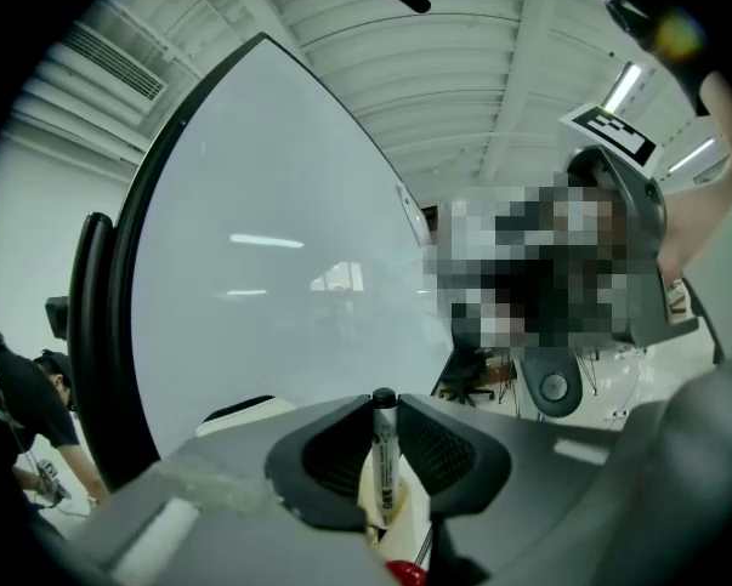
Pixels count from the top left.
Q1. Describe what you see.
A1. A gripper's dark jaws hold an upright marker in front of a large whiteboard in a white-ceilinged room, with a person bending at the left and a pixelated area on the right.

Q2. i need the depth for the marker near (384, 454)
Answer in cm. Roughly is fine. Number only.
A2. 9

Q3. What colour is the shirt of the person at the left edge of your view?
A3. The shirt is black.

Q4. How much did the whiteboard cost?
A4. Can't tell from the photo.

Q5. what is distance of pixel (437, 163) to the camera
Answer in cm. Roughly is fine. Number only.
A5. 185

